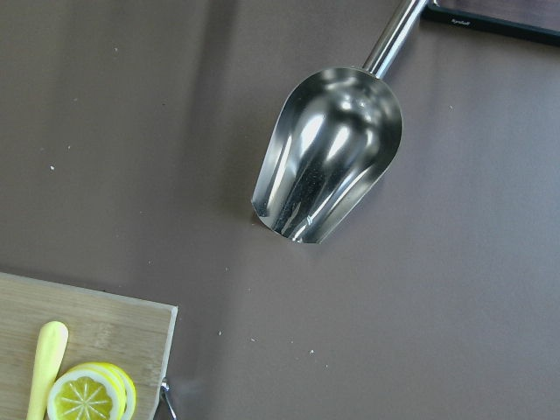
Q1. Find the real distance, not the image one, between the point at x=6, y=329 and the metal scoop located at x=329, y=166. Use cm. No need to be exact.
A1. 30

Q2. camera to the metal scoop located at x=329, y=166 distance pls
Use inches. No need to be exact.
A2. 13

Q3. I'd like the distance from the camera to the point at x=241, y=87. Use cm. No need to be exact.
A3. 36

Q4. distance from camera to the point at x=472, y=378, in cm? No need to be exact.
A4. 35

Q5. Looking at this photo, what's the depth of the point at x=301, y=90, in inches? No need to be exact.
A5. 12

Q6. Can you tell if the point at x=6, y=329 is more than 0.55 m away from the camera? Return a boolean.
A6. False

